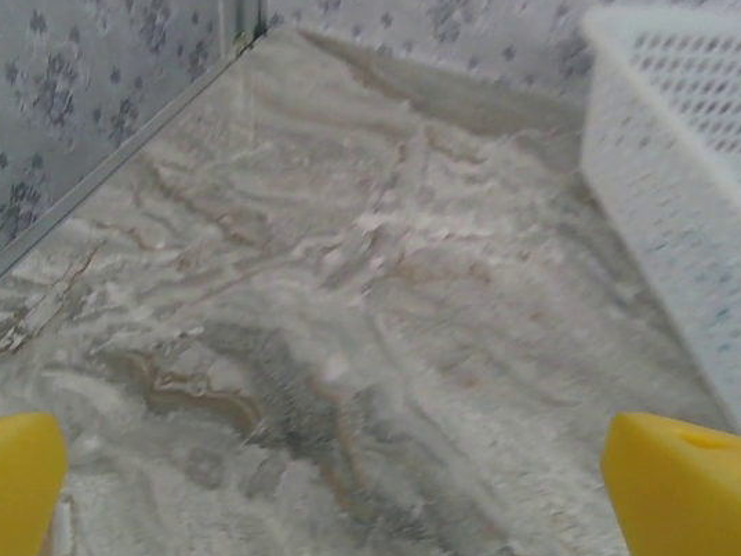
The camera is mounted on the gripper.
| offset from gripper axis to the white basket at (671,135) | right: 6.3 inches, then up: 0.3 inches |
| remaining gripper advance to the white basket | 7.2 inches |
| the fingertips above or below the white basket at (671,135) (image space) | below |
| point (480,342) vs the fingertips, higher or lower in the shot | higher |
